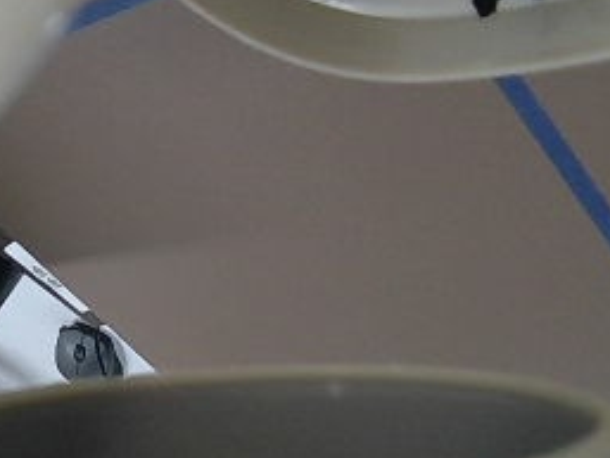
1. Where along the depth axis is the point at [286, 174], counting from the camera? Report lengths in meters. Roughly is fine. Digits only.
0.50
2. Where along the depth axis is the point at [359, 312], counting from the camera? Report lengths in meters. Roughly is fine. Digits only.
0.57
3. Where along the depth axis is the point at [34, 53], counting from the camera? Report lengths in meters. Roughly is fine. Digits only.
0.11
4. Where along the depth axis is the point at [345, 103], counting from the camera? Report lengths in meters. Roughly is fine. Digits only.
0.44
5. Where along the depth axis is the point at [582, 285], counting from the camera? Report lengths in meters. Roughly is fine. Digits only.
0.47
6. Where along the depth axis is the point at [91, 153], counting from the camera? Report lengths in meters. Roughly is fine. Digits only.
0.56
